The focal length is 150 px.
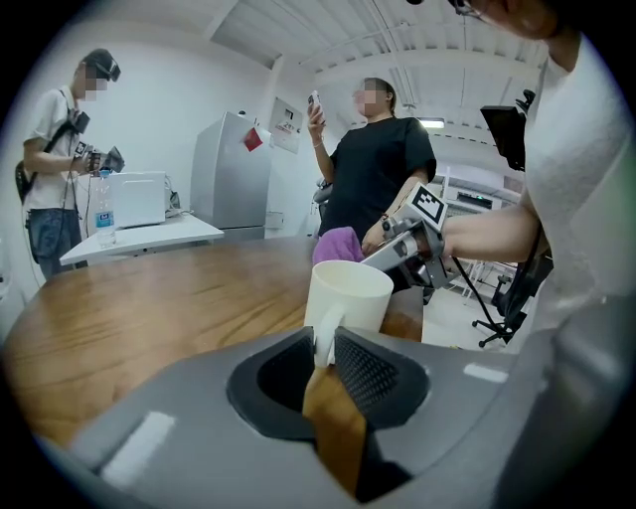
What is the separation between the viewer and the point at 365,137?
571mm

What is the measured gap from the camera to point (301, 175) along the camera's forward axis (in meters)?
2.13

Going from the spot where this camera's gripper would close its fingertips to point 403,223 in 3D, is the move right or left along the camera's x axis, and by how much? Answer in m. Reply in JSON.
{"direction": "right", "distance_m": 0.123}

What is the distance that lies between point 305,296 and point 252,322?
113mm

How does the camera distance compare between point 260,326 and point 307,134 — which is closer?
point 260,326

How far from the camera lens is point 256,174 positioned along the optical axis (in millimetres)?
1186

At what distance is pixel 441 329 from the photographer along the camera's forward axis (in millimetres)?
1264

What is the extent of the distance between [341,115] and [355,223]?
3619mm

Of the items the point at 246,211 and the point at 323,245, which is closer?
the point at 323,245

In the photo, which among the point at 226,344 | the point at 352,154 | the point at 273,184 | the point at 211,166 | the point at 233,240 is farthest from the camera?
the point at 273,184

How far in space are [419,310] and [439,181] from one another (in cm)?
335.8

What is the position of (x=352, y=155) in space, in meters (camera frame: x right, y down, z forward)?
(0.146, -0.455, 0.607)

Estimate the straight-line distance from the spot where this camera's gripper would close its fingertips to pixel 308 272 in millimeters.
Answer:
284

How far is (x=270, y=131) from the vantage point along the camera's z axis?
149.5 centimetres

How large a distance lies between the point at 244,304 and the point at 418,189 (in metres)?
0.34

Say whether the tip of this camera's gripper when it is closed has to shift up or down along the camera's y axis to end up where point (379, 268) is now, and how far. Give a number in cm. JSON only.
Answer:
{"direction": "up", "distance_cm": 3.4}

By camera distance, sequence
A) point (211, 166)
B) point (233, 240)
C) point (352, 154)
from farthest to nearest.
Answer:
1. point (233, 240)
2. point (211, 166)
3. point (352, 154)

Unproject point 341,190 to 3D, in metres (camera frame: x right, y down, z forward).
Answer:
(0.096, -0.294, 0.651)

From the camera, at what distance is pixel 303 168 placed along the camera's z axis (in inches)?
83.09

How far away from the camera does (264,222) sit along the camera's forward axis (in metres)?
1.45

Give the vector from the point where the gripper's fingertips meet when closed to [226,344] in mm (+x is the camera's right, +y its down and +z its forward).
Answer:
(-122, 56, 37)

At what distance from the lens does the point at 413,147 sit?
464mm

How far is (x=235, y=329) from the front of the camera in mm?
173

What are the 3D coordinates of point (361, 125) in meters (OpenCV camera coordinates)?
(1.009, -3.189, 2.961)

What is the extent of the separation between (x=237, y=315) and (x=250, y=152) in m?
1.36

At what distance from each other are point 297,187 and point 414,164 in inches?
76.33

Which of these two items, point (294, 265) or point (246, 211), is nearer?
point (294, 265)
